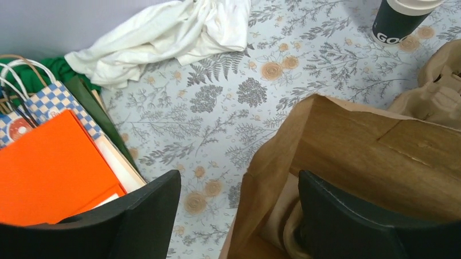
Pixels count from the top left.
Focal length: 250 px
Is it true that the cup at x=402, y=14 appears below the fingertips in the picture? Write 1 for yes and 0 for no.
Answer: 0
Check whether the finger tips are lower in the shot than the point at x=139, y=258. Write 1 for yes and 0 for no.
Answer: 0
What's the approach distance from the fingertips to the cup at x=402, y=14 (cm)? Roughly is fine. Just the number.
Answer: 32
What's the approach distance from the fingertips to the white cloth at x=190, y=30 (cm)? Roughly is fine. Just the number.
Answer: 39
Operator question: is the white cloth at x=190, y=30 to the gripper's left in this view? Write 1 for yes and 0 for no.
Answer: 1
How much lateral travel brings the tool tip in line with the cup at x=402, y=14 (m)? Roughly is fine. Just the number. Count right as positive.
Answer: 0.25
